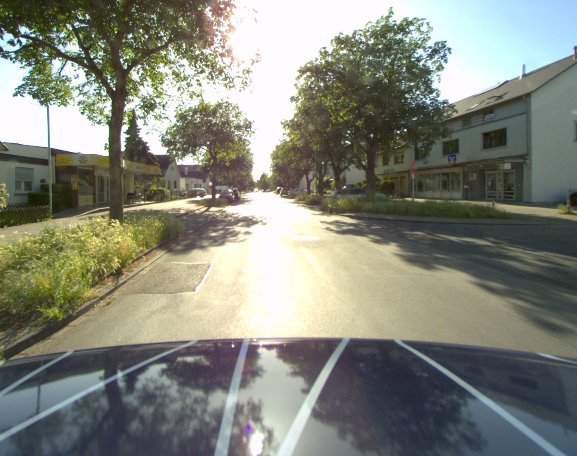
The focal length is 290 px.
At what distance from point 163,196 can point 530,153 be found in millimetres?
29271

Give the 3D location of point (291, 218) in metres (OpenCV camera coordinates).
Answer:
(-0.04, -0.55, 15.63)

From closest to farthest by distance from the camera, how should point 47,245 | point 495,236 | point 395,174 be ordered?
point 47,245, point 495,236, point 395,174

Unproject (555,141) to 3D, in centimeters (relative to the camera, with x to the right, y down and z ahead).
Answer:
(1724, -589, 2165)

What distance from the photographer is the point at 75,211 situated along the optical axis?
15353 mm

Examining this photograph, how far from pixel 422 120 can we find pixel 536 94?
34.8 feet

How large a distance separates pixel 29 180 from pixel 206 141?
482 inches

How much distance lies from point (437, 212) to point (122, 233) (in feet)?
45.4

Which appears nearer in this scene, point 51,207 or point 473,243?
point 473,243

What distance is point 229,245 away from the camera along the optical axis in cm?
864

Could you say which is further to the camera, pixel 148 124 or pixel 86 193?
pixel 86 193

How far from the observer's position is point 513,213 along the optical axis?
17586 millimetres

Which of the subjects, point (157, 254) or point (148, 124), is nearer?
point (157, 254)

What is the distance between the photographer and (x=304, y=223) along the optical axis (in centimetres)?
1344

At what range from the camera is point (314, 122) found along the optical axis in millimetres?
19980

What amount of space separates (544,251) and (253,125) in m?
23.7

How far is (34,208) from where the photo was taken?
13.2 metres

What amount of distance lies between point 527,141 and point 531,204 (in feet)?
13.9

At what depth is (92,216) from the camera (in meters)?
14.7

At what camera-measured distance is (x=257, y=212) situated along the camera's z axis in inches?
798

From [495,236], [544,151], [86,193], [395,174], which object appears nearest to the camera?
[495,236]

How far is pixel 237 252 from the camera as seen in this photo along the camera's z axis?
7557 mm

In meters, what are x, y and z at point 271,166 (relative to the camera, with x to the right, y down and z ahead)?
(-4.15, -12.98, 61.12)
